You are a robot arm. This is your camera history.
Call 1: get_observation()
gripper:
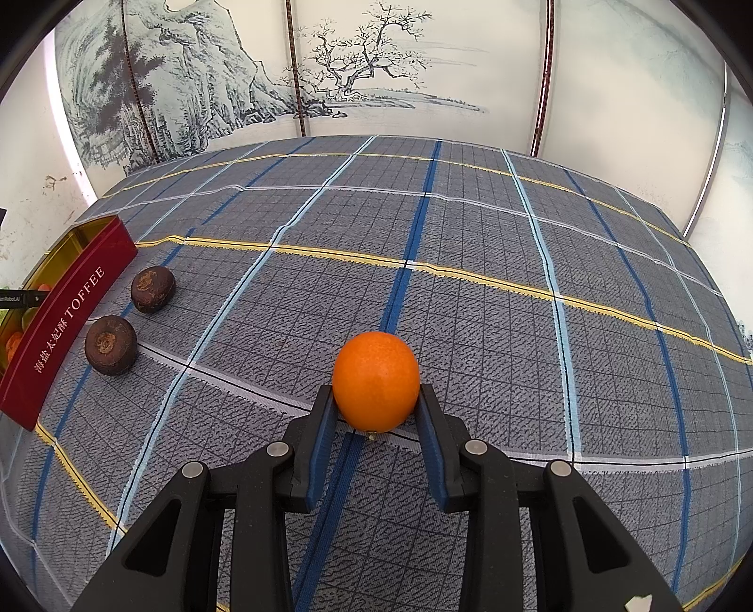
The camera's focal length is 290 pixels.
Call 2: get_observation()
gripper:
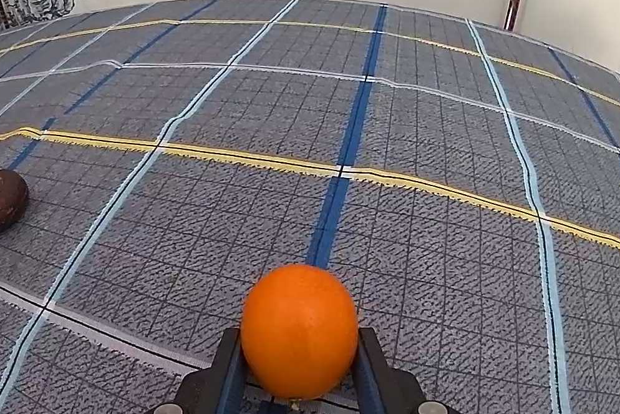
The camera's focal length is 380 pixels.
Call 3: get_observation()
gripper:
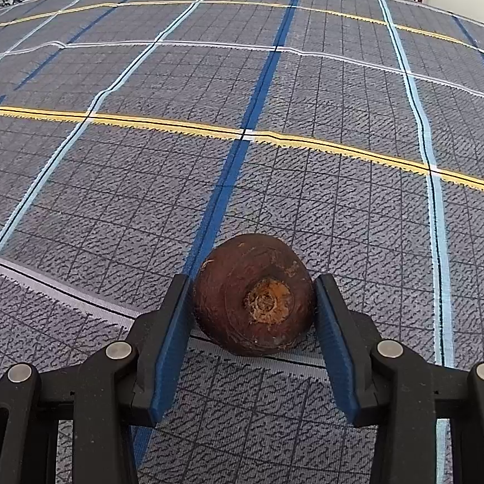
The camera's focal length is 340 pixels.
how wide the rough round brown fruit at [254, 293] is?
0.038 meters
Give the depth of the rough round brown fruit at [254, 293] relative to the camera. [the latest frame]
0.101 meters
